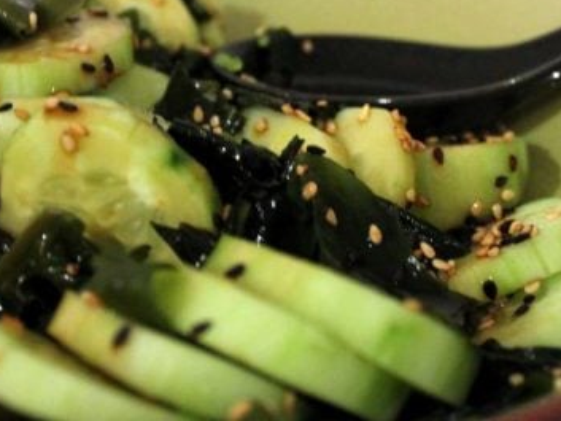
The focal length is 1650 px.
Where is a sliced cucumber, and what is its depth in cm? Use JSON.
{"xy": [355, 318], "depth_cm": 24.7}
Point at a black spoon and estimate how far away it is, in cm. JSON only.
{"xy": [520, 64], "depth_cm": 33.5}
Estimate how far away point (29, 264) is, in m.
0.271
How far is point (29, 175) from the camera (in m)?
0.280
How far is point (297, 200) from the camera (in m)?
0.283
